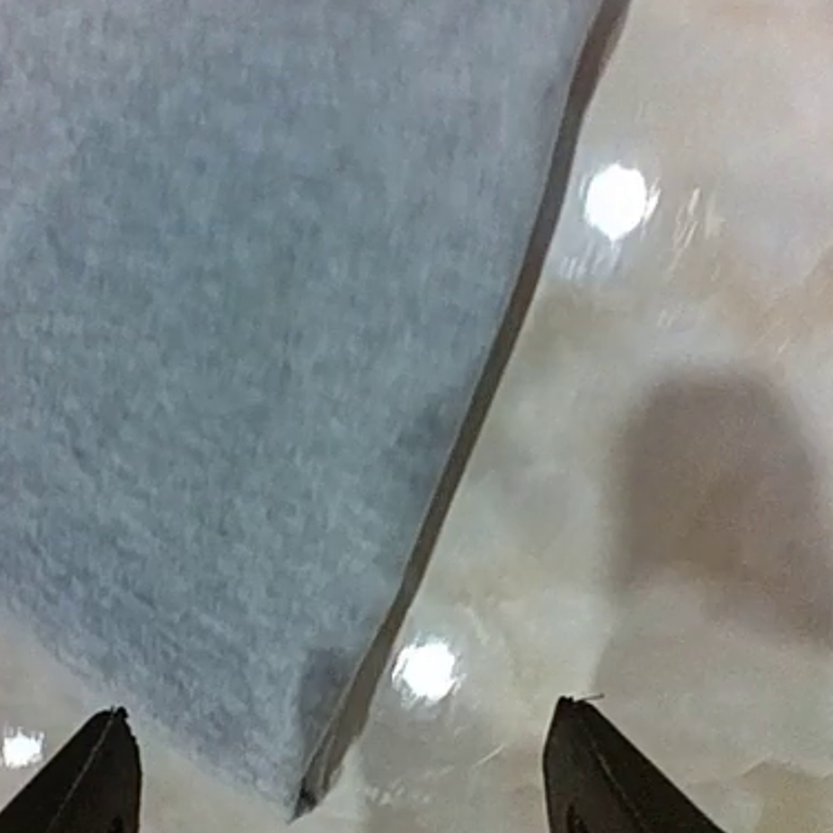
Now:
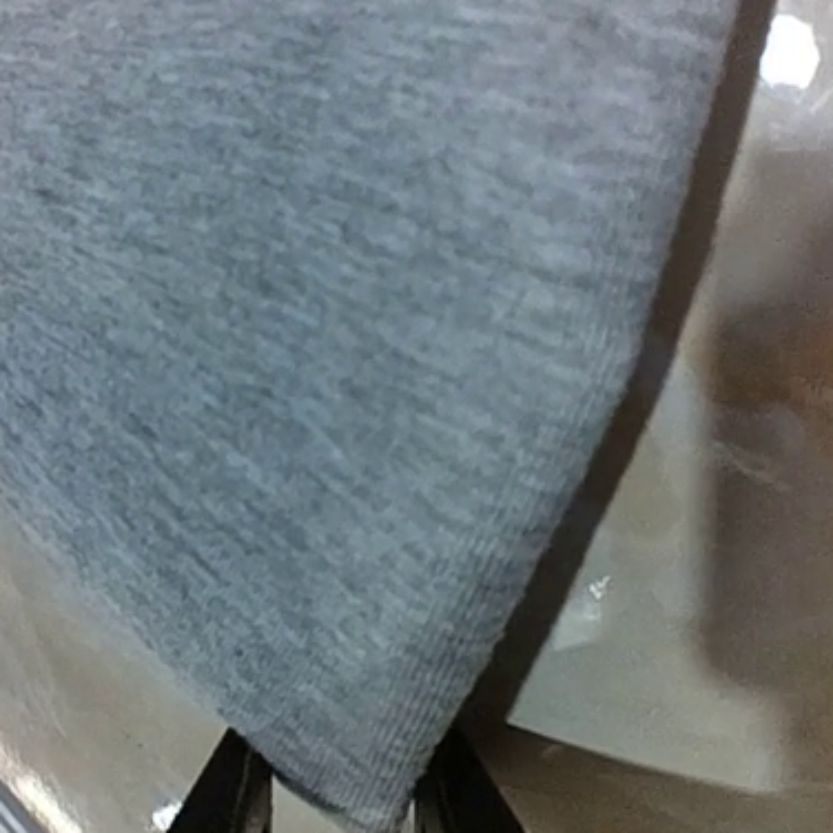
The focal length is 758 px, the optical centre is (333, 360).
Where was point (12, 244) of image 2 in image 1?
[39, 459]
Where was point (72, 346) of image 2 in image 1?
[83, 528]
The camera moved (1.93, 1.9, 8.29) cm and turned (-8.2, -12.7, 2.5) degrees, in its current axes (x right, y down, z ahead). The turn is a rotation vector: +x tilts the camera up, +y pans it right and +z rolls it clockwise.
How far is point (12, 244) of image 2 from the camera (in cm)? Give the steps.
Match in image 1: (39, 459)
Lens distortion: too large to triangulate
Depth by eye ≈ 11.3 cm
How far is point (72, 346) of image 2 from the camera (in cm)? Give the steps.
Match in image 1: (83, 528)
Lens distortion: too large to triangulate
Depth by eye ≈ 10.8 cm
